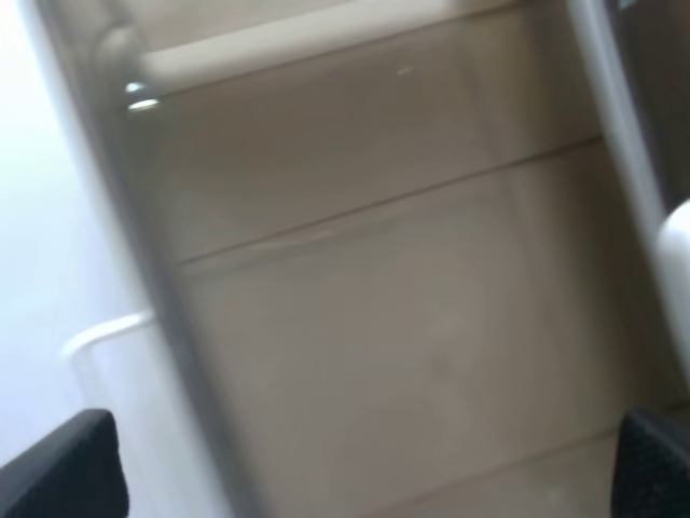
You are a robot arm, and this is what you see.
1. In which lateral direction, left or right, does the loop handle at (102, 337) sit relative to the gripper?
Left.
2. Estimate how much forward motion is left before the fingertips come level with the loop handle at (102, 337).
14.2 centimeters.
